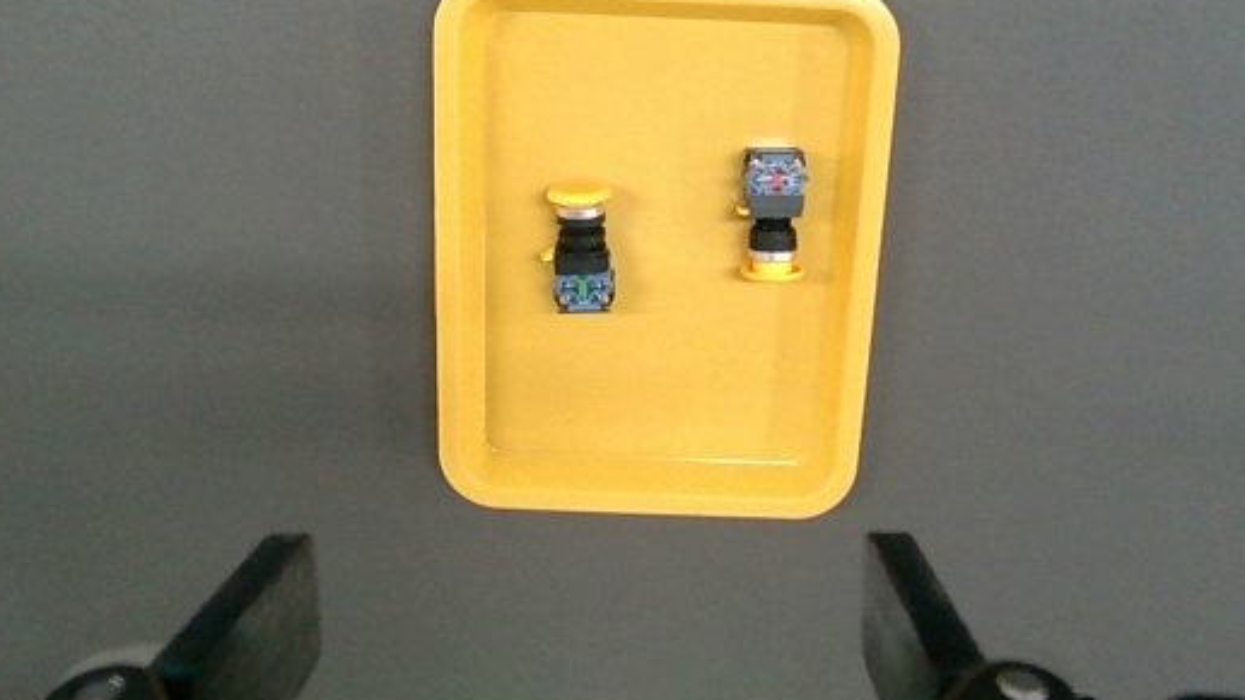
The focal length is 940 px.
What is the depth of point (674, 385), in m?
0.609
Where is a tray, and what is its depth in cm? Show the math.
Position in the image: (664, 382)
Endpoints: (434, 236), (880, 254)
Apparent span = sqrt((880 - 434)^2 + (254 - 236)^2) = 446 px
Actual span: about 26.7 cm
Depth = focal length * actual span / apparent span = 940 * 26.7 / 446 = 56.3 cm
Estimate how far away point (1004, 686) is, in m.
0.104
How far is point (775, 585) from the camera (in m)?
0.643
